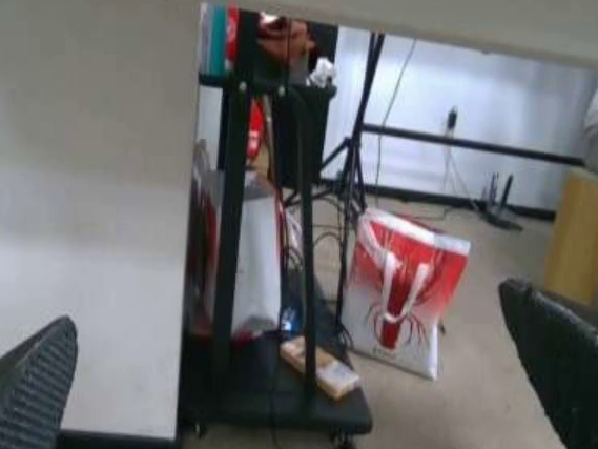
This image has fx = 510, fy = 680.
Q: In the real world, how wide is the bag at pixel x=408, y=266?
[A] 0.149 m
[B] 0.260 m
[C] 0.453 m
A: B
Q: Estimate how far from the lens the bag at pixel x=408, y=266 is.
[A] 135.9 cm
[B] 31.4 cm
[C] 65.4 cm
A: A
